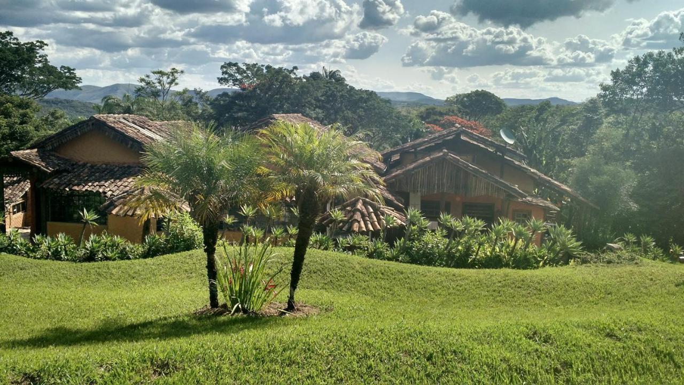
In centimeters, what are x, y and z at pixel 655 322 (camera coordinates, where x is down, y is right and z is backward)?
(204, 493, -817)

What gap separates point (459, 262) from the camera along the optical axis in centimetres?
1452

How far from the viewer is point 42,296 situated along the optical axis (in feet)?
35.8

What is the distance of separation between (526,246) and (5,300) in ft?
41.7

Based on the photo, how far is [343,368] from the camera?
6598mm

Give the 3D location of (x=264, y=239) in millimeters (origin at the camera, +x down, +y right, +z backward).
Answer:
(1516, -2476, -16656)

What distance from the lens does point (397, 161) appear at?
27797 mm

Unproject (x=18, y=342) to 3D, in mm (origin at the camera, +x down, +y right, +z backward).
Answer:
(2294, -4952, -7949)

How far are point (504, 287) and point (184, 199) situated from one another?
7.26 meters

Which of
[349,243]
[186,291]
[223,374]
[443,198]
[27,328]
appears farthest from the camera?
[443,198]

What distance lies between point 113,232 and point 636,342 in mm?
16680

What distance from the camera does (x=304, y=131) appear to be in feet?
32.2

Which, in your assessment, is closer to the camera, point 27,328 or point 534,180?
point 27,328

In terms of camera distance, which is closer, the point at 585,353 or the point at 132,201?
the point at 585,353

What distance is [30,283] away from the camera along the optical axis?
1219cm

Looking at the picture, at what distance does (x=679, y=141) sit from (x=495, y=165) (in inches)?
322

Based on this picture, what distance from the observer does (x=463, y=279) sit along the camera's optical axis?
486 inches

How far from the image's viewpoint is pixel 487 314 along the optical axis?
9.91m

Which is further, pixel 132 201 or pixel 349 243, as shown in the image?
pixel 349 243

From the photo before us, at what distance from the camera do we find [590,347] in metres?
7.16

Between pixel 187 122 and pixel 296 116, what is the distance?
59.9ft

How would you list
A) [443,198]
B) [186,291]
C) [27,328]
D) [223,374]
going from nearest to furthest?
[223,374]
[27,328]
[186,291]
[443,198]

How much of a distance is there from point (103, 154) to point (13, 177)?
4935 millimetres
